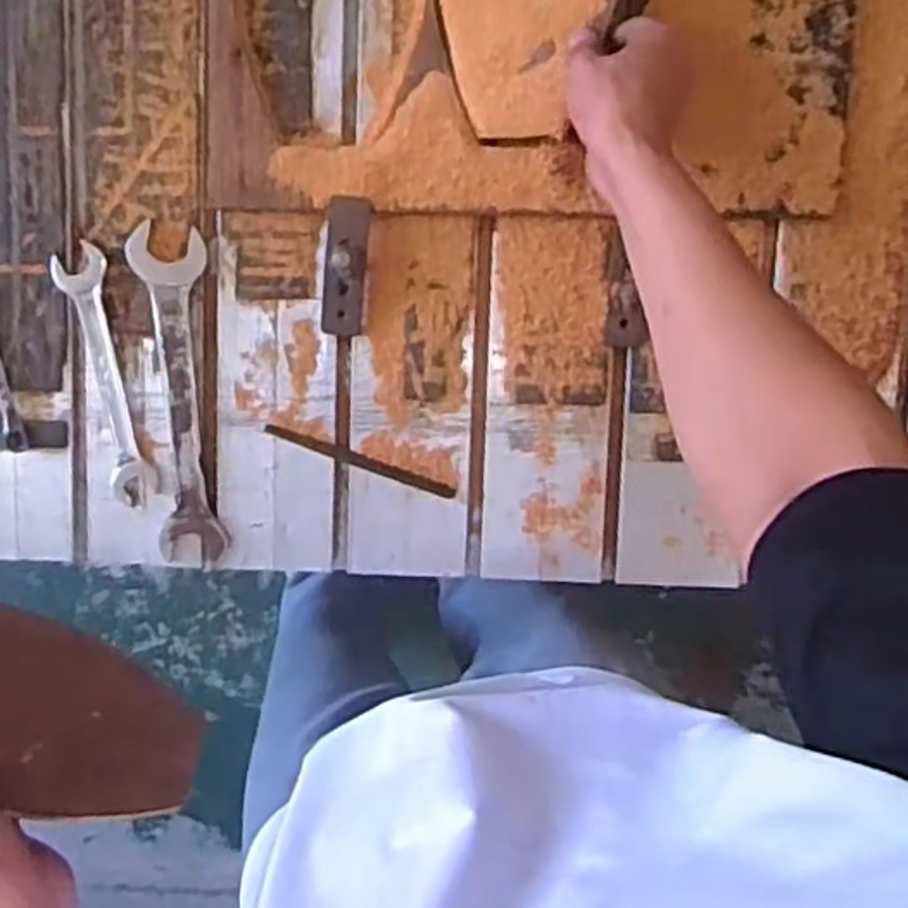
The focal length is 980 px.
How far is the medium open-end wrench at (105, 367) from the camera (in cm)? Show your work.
Edges: (80, 240), (152, 494)
Actual size parallel to the image plane ≈ 19.8 cm
Size in the image = √((152 − 80)² + (494 − 240)²) = 264 px
Depth = focal length × actual size / size in the image = 980 × 19.8 / 264 = 73.5 cm
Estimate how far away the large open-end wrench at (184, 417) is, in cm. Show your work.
Edges: (150, 220), (176, 562)
Actual size parallel to the image plane ≈ 25.6 cm
Size in the image = √((176 − 150)² + (562 − 220)²) = 343 px
Depth = focal length × actual size / size in the image = 980 × 25.6 / 343 = 73.1 cm
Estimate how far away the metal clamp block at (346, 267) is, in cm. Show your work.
Edges: (350, 196), (338, 337)
Actual size parallel to the image plane ≈ 9.9 cm
Size in the image = √((350 − 338)² + (337 − 196)²) = 142 px
Depth = focal length × actual size / size in the image = 980 × 9.9 / 142 = 68.3 cm
